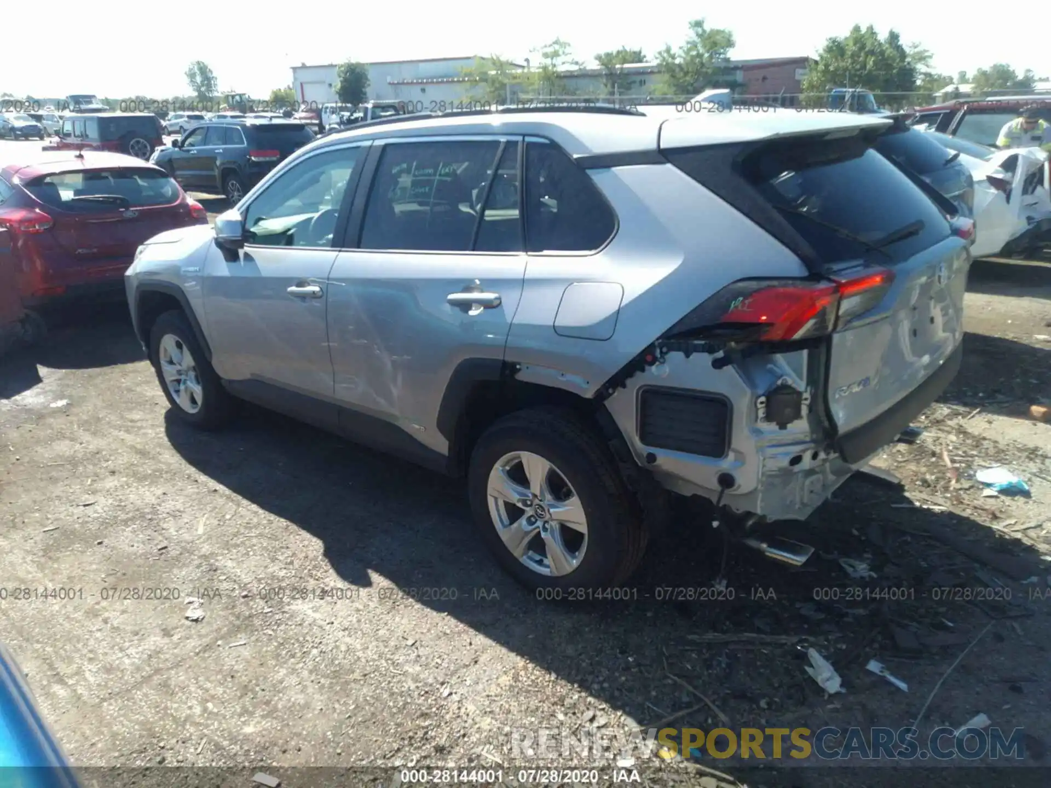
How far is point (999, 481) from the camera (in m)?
4.37
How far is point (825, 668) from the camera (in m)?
3.00
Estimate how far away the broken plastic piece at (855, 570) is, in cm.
363.9
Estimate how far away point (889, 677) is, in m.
3.01
